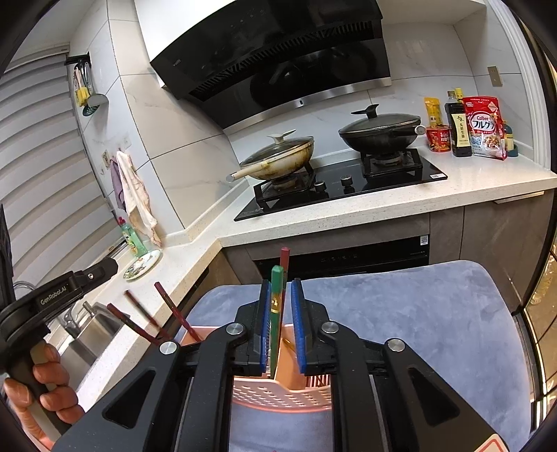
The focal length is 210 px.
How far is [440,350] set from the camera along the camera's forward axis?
0.698 feet

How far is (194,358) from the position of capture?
0.067 m

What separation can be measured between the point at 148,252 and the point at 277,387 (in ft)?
2.899

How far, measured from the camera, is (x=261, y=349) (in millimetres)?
70

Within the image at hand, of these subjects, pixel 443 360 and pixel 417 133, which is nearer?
pixel 443 360

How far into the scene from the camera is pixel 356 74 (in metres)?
0.690

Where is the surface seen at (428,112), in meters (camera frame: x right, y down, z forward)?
(0.701, -0.574, 0.718)

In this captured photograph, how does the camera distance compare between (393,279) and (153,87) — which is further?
(153,87)

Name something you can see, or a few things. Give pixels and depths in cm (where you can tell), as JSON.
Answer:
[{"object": "green chopstick", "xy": [274, 313]}, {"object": "pink utensil basket", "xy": [278, 396], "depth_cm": 18.9}, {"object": "stove", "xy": [348, 181], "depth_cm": 64.2}]

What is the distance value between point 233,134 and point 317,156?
0.480 metres

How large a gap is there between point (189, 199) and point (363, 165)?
2.297 feet

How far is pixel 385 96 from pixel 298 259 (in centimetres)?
85.4

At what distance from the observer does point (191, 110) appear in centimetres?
84.4

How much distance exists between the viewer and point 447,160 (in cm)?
59.5

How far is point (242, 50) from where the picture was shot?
56.1cm

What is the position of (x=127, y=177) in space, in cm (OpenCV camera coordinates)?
(-59.0, -22.0, 66.6)

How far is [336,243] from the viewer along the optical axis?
61.1 cm

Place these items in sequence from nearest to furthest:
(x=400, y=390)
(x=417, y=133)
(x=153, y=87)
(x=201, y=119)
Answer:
(x=400, y=390) → (x=417, y=133) → (x=153, y=87) → (x=201, y=119)
